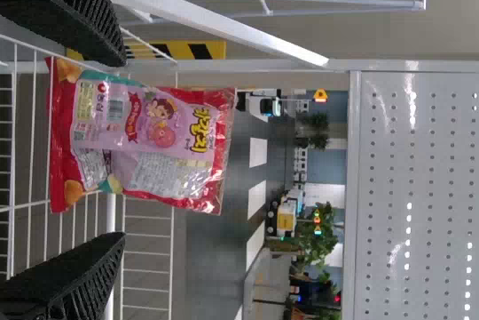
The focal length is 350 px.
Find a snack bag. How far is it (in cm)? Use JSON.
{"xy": [129, 138], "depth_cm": 40.2}
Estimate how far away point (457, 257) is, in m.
0.45
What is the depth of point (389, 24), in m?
1.40
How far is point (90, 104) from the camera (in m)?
0.39
